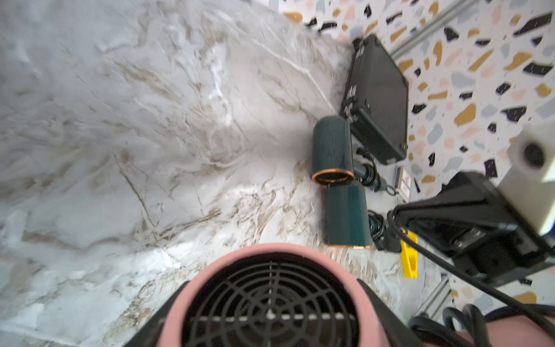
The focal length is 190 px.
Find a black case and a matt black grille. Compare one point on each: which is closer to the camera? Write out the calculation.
Black case: pixel (374, 104), depth ≈ 46.0 cm
Matt black grille: pixel (274, 300), depth ≈ 7.5 cm
Comparison: 7.5 < 46.0
Closer: matt black grille
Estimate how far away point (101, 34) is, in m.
0.234
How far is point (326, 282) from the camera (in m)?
0.080
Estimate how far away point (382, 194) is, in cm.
52.2
